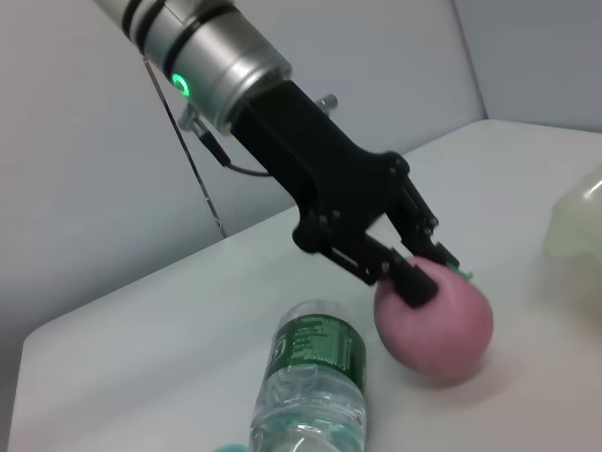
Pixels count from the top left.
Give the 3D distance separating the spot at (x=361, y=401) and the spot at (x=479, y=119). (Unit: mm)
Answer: 583 mm
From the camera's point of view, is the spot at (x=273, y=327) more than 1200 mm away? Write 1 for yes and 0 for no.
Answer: 0
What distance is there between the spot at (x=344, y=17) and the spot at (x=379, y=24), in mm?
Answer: 42 mm
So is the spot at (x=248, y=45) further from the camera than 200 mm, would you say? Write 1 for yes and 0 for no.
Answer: 1
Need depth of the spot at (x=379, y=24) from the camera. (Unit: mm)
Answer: 821 mm
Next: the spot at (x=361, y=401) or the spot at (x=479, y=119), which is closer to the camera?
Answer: The spot at (x=361, y=401)
